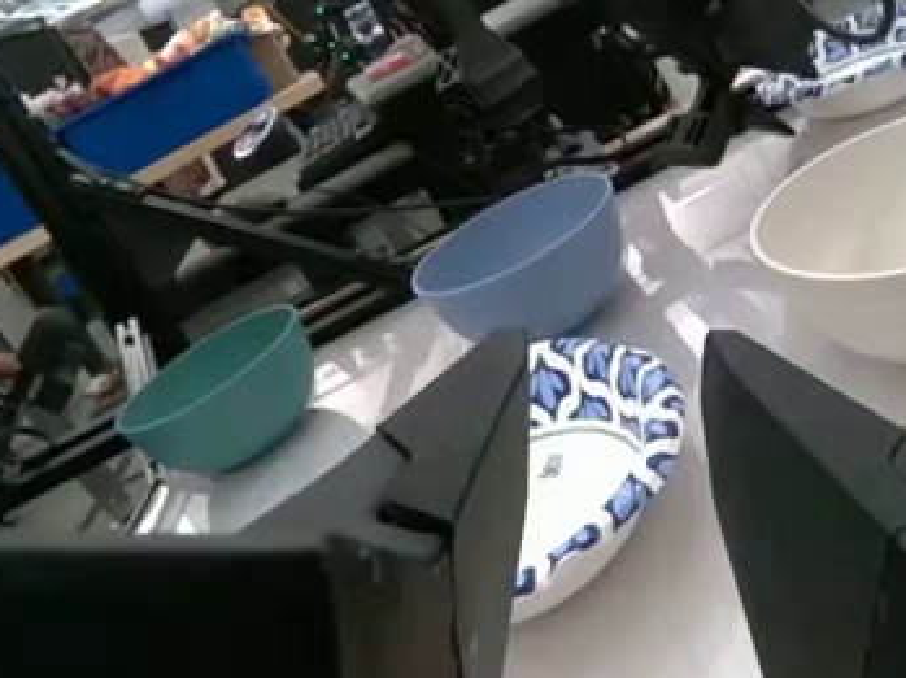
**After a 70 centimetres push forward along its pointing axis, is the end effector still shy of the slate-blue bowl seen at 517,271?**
no

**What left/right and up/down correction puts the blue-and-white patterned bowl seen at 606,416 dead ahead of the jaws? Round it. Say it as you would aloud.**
right by three centimetres, then down by nineteen centimetres

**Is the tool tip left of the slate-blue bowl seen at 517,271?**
no

